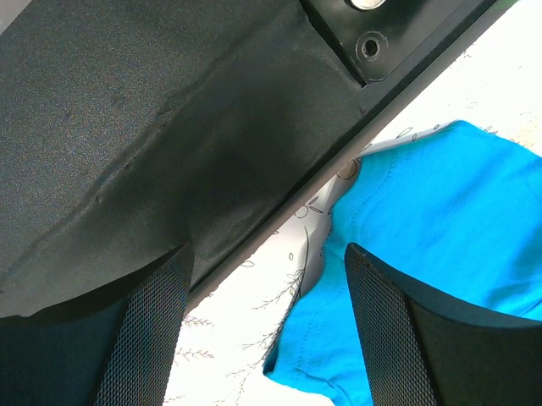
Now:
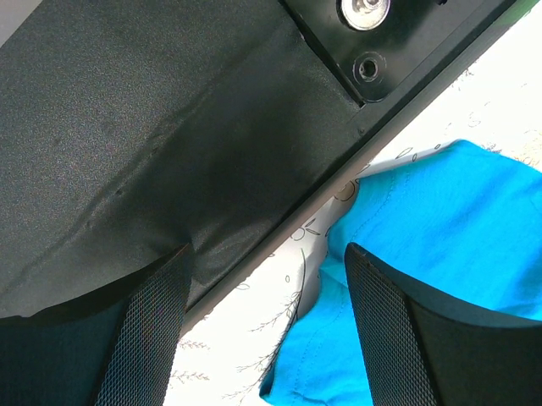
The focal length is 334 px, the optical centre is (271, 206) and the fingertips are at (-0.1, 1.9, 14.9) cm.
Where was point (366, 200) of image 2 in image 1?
[367, 177]
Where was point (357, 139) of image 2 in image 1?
[359, 120]
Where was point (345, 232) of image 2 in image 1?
[348, 210]
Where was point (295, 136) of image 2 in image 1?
[298, 115]
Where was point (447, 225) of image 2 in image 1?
[446, 204]
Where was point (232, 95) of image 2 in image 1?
[238, 72]
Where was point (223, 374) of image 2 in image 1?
[227, 351]
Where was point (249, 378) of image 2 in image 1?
[253, 356]
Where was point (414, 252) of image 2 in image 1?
[414, 232]
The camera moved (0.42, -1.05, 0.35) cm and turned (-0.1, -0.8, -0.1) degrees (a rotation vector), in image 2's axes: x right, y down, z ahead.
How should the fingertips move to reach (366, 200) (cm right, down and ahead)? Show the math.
Same point in image 1: (367, 177)
Lens distortion: small
Without the rotation = (367, 177) rotated by (0.1, 0.8, 0.1) degrees = (372, 176)
Shift in y = 176 − 200 = -24 px
Pixels from centre = 176 − 206 = -30 px
Depth = (focal length × move down − pixels from centre × move ahead) / shift = (334 × (-1.05) − (-30) × 0.35) / (-24) = (-350.7 − (-10.5)) / (-24) = -340.2 / (-24) = 14.2 cm
Right of the camera = (x − centre x) × depth / focal length = (366 − 271) × 14.2 / 334 = 4.0 cm
Down from the camera = (y − centre y) × depth / focal length = (200 − 206) × 14.2 / 334 = -0.3 cm
From the fingertips = (right, down, depth) − fingertips = (4.0, -0.3, 14.2) − (-0.1, 1.9, 14.9) = (4.1, -2.2, -0.7) cm
If I closed now, would that point be between the fingertips? no
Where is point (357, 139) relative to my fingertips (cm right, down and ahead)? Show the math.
Same point in image 1: (359, 120)
Lens distortion: small
Without the rotation = (359, 120) rotated by (0.1, 0.8, 0.1) degrees = (364, 119)
Shift in y = 119 − 139 = -20 px
Pixels from centre = 119 − 206 = -87 px
Depth = (focal length × move down − pixels from centre × move ahead) / shift = (334 × (-1.05) − (-87) × 0.35) / (-20) = (-350.7 − (-30.45)) / (-20) = -320.25 / (-20) = 16.0 cm
Right of the camera = (x − centre x) × depth / focal length = (357 − 271) × 16.0 / 334 = 4.1 cm
Down from the camera = (y − centre y) × depth / focal length = (139 − 206) × 16.0 / 334 = -3.2 cm
From the fingertips = (right, down, depth) − fingertips = (4.1, -3.2, 16.0) − (-0.1, 1.9, 14.9) = (4.2, -5.1, 1.1) cm
If I closed now, would that point be between the fingertips? no
